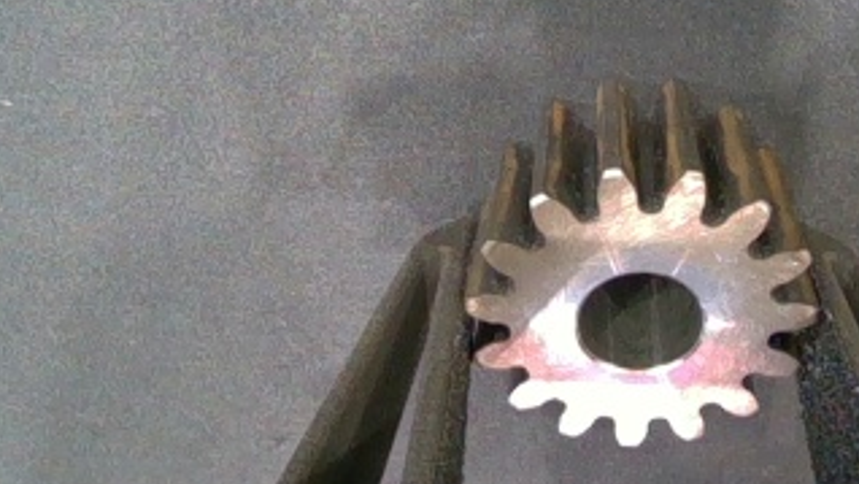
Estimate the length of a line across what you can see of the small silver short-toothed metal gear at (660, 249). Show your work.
True size ≈ 4.6 cm
Opposite edges: (577, 433), (722, 113)
Size in the image = √((722 − 577)² + (433 − 113)²) = 351 px
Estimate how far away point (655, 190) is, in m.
0.103
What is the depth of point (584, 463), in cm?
15.8
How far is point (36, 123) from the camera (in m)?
0.122
